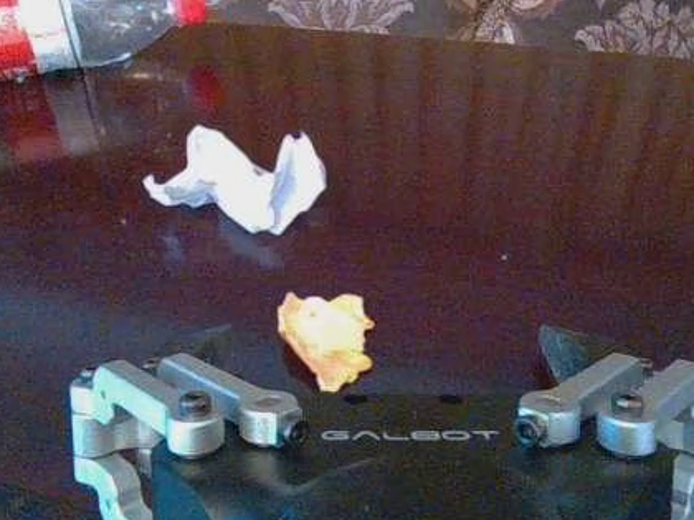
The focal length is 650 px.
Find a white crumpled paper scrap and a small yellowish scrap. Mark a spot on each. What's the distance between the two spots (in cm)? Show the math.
White crumpled paper scrap: at (240, 184), depth ≈ 27.8 cm
Small yellowish scrap: at (326, 339), depth ≈ 22.4 cm
Offset across the image ≈ 6.7 cm
Depth offset = 27.8 - 22.4 = 5.4 cm
Total distance = √(offset across the image² + depth offset²) = √(6.7² + 5.4²) = 8.6 cm
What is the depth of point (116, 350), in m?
0.23
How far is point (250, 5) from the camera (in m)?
1.43
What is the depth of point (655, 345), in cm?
22.3
